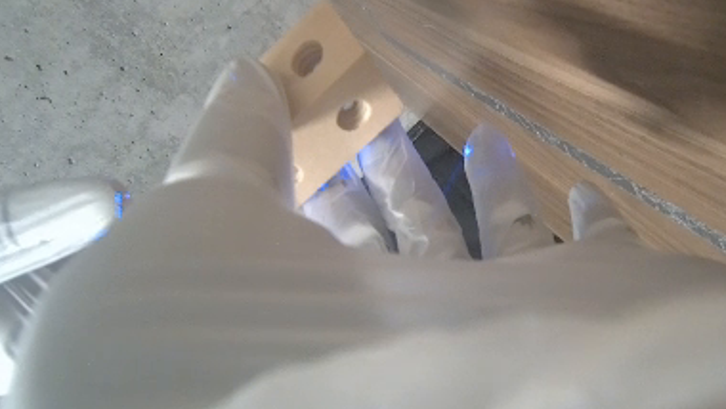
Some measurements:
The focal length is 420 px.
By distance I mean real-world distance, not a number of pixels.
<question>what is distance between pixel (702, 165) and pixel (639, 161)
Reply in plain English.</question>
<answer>~48 mm</answer>
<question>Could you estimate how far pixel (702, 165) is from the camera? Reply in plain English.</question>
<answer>Looks like 174 mm.</answer>
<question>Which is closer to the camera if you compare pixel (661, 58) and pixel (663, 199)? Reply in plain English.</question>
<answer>Should be pixel (661, 58).</answer>
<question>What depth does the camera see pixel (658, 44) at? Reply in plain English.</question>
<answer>150 mm, roughly.</answer>
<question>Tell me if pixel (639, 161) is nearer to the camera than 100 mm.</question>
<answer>no</answer>
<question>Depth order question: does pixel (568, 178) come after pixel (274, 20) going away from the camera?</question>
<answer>no</answer>
